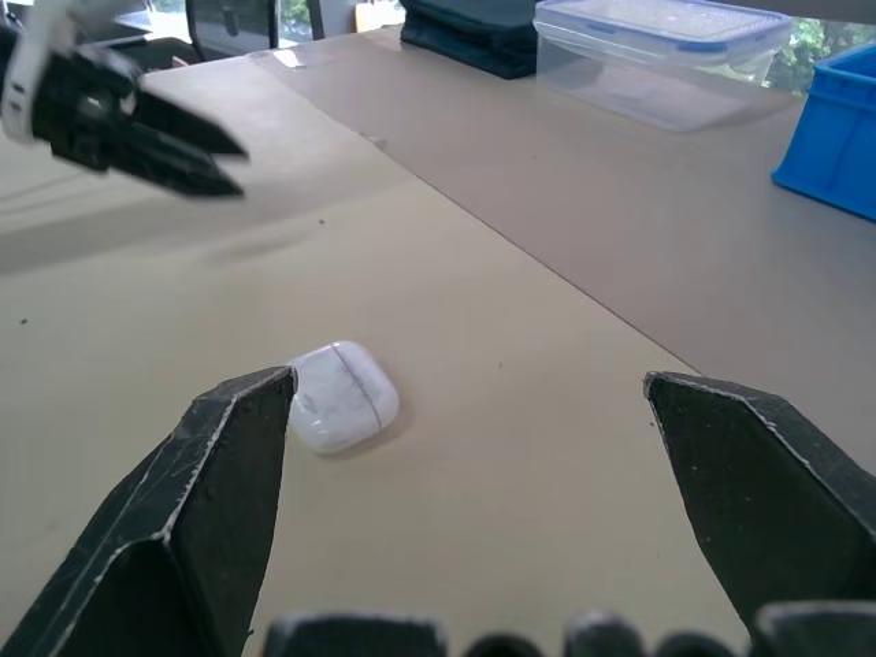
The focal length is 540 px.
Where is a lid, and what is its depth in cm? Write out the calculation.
Pixel: (694, 26)
Endpoints: (561, 26), (789, 26)
Span in pixels = 789 − 561 = 228 px
Physical span ≈ 19.0 cm
Distance from the camera = focal length × physical span ÷ span in pixels = 540 × 19.0 ÷ 228 = 45.0 cm
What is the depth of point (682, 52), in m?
0.423
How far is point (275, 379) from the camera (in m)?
0.093
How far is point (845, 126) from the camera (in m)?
0.343
